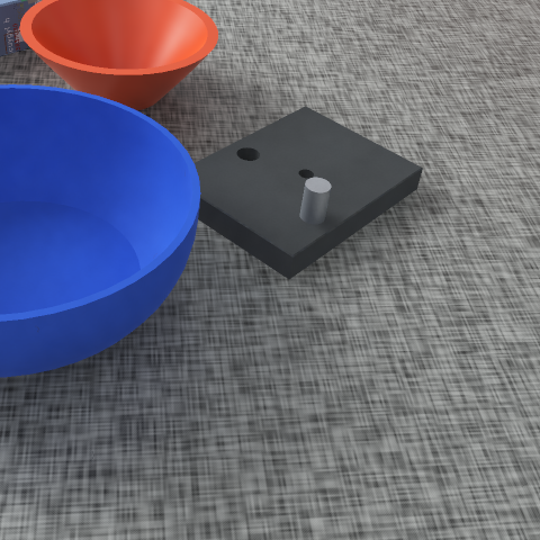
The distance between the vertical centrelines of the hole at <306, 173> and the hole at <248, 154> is 2.6 cm.
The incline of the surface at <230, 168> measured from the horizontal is 0 degrees.
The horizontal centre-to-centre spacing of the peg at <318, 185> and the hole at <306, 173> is 2.8 cm.
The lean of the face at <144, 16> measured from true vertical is 37 degrees.
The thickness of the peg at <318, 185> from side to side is 1.0 cm.
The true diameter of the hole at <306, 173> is 0.6 cm.
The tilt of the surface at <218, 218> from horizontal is 90 degrees.
